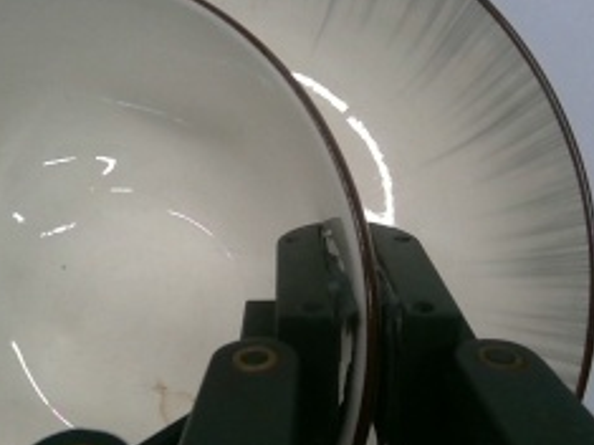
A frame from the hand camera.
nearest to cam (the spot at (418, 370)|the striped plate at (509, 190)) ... The spot at (418, 370)
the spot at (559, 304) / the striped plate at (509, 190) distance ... 2.8 centimetres
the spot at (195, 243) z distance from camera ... 14.1 centimetres
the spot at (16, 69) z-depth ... 11.8 centimetres
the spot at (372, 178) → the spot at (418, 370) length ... 7.6 centimetres
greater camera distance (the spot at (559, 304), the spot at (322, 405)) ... The spot at (559, 304)
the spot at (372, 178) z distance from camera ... 14.3 centimetres
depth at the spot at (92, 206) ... 14.0 centimetres
